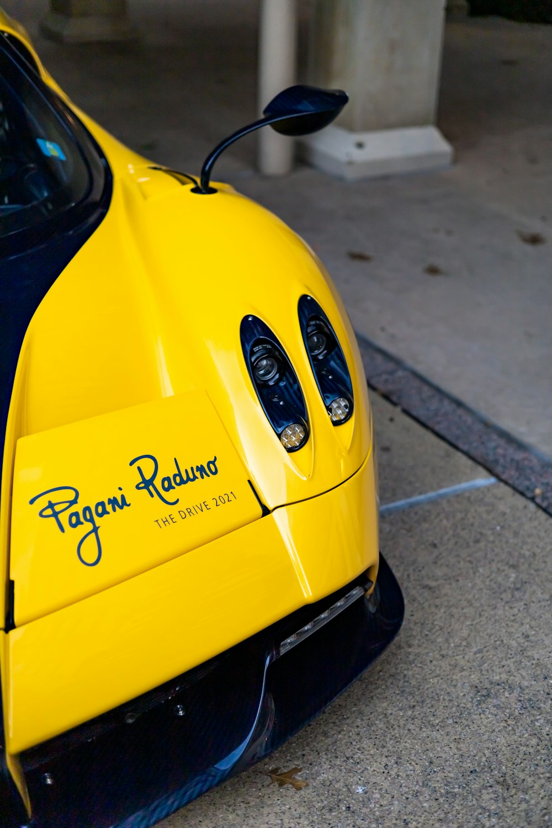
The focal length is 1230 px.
From where the camera stands, is the headlight cluster at (286, 380) or the mirror housing at (285, 121) closer?
the headlight cluster
What is the length of the mirror housing at (285, 121) at its widest or tallest, whichever is longer?
0.43 metres
